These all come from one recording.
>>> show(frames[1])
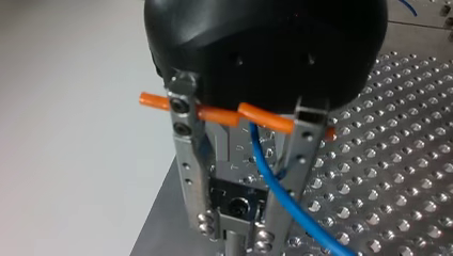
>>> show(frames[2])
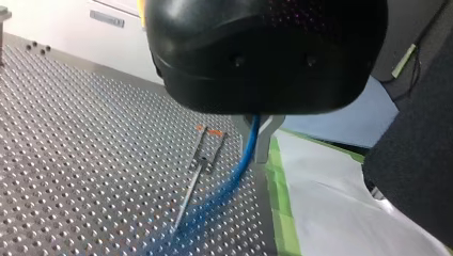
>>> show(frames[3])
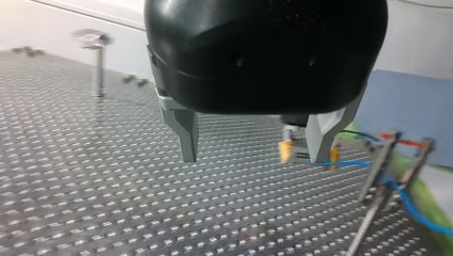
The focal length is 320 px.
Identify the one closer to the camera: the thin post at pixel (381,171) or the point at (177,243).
The thin post at pixel (381,171).
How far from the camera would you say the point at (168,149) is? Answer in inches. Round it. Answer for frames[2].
Approx. 23 in.
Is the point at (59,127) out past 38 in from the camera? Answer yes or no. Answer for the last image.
No.
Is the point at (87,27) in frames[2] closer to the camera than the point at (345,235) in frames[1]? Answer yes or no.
No.
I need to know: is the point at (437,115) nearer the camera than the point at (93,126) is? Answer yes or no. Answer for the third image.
No.
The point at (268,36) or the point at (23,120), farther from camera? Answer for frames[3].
The point at (23,120).
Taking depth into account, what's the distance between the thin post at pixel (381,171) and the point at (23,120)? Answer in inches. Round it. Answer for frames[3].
Approx. 18 in.
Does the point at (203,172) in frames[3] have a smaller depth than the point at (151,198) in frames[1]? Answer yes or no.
No.
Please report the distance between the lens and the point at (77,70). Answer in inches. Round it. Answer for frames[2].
Approx. 29 in.
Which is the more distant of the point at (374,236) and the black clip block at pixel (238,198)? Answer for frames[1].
The point at (374,236).
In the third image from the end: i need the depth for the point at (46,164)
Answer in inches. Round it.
Approx. 10 in.
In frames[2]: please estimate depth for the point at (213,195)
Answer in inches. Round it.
Approx. 21 in.
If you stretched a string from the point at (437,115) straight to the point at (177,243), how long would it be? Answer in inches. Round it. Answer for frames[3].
Approx. 34 in.
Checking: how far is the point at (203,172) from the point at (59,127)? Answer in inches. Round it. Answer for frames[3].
Approx. 8 in.
